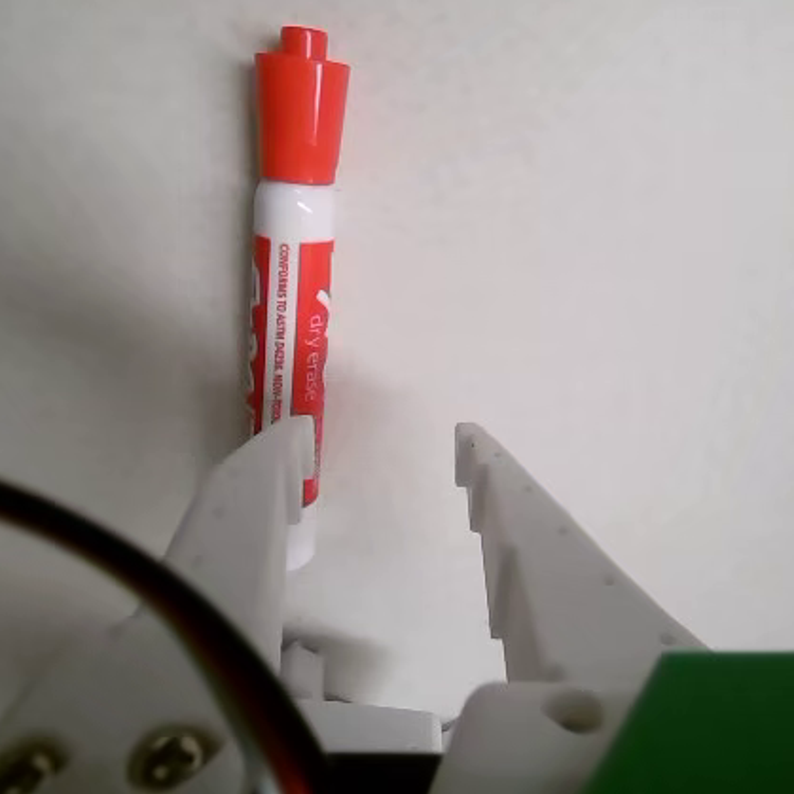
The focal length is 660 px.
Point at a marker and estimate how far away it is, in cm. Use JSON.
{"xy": [298, 86], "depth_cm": 12.5}
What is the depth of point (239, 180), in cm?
14.4
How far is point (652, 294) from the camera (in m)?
0.155
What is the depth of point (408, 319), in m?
0.155
